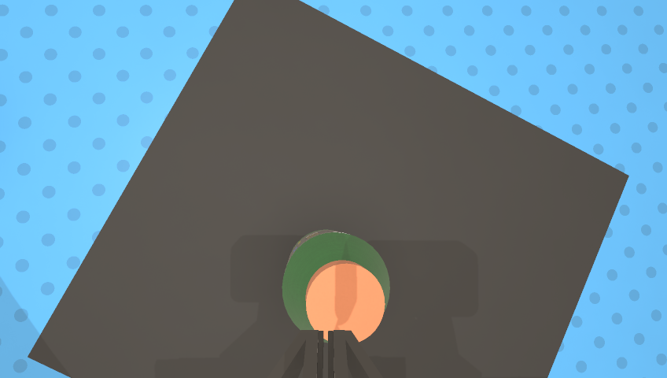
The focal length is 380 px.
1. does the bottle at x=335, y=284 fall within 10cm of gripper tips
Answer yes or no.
Yes.
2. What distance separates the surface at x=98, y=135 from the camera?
25.4cm.
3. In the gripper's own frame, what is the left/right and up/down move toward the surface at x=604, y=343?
Right: 19.9cm, then down: 13.4cm.
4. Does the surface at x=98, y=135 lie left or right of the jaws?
Left.
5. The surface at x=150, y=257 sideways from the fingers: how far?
Left: 11.8cm.
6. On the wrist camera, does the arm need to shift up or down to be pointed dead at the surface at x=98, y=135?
Up.
